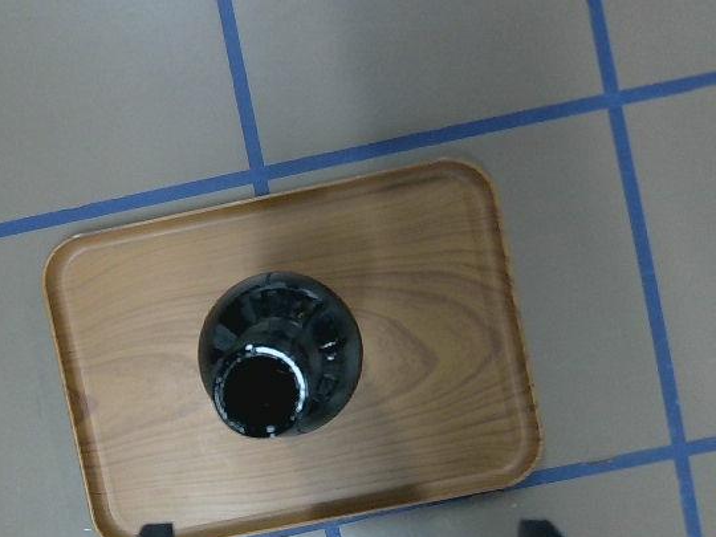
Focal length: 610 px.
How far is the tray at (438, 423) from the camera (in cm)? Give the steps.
Physical span: about 31.5 cm
Edge pixels: (70, 405), (517, 315)
Span in the image = sqrt((517 - 70)^2 + (405 - 315)^2) = 456 px
Distance = focal length * physical span / span in the image = 610 * 31.5 / 456 = 42.1 cm
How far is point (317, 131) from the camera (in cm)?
42.0
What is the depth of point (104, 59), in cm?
42.4
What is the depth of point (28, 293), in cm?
42.9
